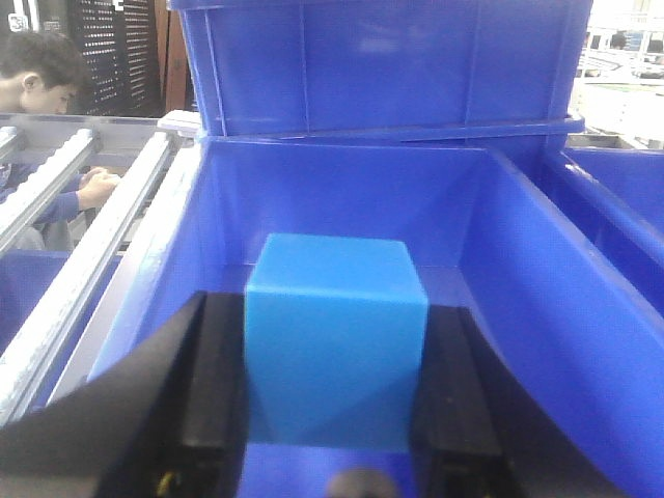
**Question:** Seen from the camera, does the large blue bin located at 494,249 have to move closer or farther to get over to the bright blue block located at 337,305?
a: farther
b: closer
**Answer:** b

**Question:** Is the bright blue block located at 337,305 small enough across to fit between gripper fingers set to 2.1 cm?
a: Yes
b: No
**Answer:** b

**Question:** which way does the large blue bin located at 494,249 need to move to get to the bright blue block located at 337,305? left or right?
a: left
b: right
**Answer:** a

